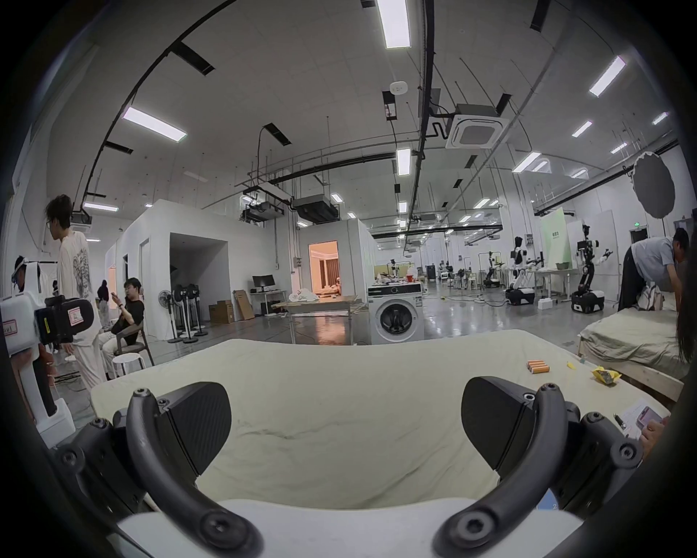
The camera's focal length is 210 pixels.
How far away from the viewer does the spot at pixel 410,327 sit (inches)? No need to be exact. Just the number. 84
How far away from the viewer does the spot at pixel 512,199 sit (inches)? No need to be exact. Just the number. 203
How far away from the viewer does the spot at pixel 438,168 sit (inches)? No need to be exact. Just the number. 290
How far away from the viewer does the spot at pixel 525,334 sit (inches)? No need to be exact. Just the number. 33
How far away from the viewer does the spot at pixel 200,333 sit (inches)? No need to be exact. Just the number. 146
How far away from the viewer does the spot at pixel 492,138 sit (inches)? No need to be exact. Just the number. 102
